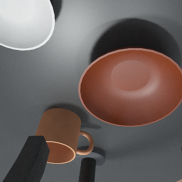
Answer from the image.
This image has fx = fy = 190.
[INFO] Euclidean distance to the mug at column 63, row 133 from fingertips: 26.5 cm
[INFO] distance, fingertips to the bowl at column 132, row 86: 23.8 cm
